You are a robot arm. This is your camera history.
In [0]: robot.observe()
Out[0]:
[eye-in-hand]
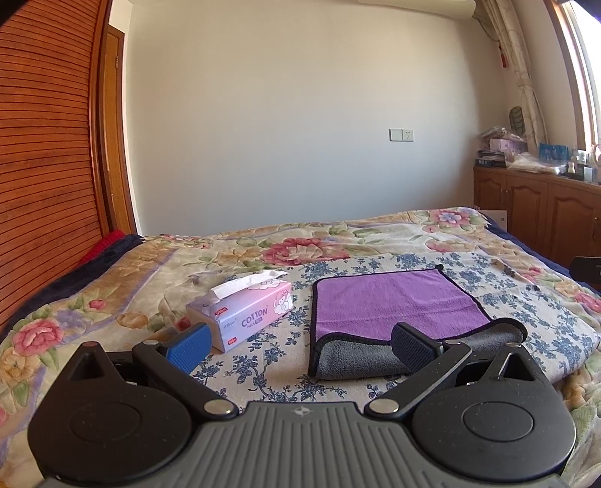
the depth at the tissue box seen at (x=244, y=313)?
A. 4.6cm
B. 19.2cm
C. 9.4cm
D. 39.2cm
D. 39.2cm
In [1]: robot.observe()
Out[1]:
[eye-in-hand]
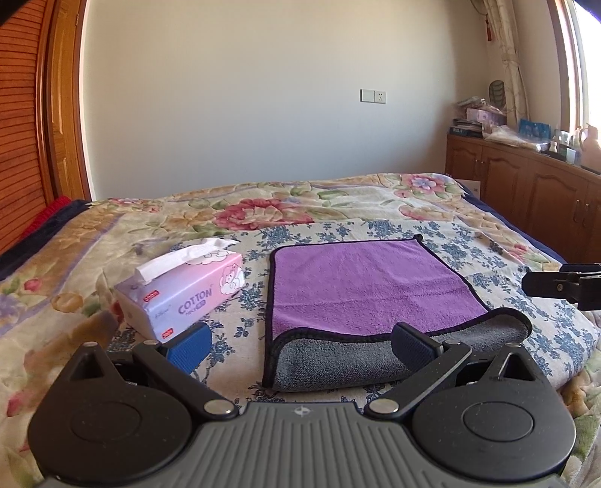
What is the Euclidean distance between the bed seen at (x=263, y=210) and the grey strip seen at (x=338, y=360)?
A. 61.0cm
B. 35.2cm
A. 61.0cm
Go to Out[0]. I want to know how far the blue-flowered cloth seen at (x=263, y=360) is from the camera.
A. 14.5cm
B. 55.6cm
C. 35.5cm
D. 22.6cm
C. 35.5cm
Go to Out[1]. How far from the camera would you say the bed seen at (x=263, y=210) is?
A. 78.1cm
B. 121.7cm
A. 78.1cm
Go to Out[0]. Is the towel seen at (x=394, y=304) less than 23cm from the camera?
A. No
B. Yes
A. No
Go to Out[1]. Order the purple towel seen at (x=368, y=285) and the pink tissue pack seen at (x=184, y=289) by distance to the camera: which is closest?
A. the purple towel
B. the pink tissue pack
B. the pink tissue pack
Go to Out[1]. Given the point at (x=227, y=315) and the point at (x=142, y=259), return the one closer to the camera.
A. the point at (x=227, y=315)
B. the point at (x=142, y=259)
A. the point at (x=227, y=315)
